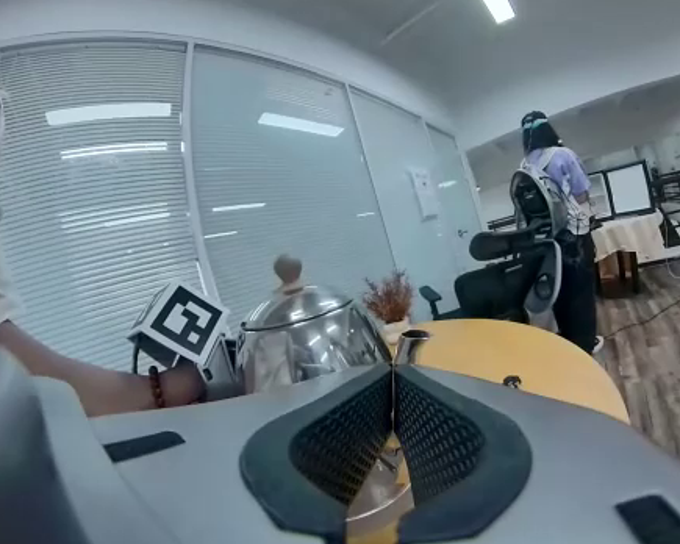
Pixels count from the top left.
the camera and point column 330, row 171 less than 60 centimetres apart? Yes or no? no
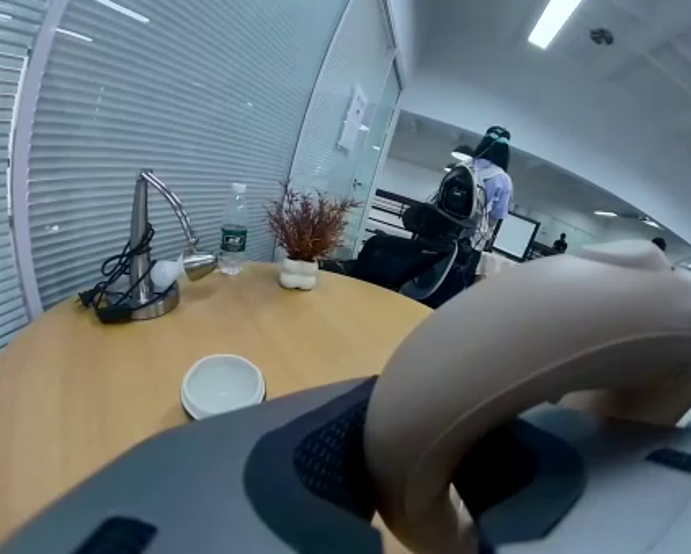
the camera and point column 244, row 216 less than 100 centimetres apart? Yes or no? yes
